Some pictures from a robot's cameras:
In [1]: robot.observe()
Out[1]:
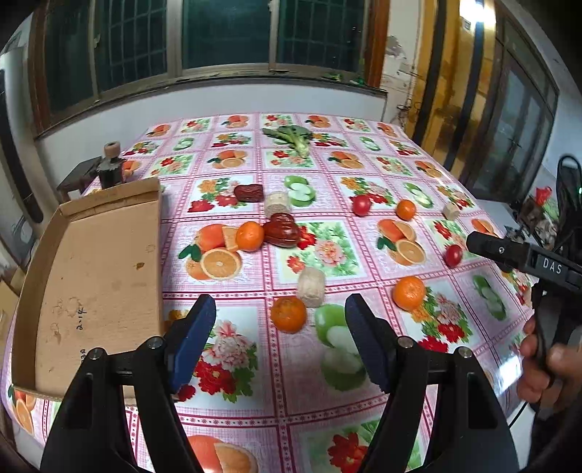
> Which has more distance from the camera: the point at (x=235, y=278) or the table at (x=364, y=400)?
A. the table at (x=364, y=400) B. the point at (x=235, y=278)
B. the point at (x=235, y=278)
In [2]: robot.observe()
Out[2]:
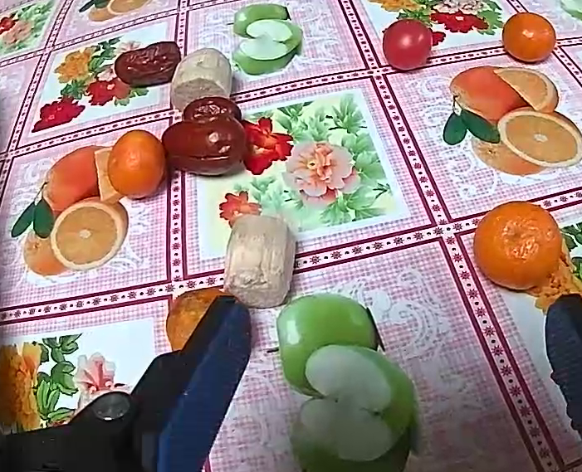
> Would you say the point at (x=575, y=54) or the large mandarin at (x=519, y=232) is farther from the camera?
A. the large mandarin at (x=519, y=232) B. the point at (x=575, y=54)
B. the point at (x=575, y=54)
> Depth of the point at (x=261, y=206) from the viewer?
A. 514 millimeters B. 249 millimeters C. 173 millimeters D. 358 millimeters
B. 249 millimeters
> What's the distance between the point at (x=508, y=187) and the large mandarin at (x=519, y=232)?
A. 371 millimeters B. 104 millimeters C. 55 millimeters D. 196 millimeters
C. 55 millimeters
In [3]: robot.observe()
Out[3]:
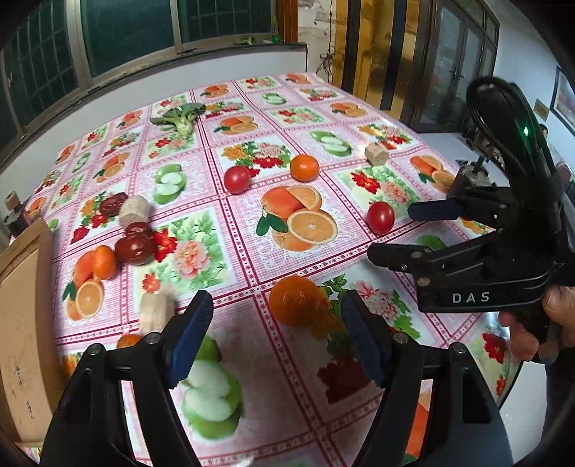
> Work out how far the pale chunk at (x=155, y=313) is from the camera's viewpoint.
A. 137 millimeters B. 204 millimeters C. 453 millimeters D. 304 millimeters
A. 137 millimeters
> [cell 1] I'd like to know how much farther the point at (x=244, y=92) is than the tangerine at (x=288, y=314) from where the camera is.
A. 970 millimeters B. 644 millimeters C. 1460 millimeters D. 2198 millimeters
A. 970 millimeters
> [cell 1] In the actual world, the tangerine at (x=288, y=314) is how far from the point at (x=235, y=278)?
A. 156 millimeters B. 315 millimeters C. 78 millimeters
C. 78 millimeters
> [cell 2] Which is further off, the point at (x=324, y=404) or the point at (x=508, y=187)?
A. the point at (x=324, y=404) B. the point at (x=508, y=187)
B. the point at (x=508, y=187)
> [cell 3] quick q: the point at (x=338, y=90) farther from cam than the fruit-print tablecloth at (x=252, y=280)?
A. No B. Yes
B. Yes
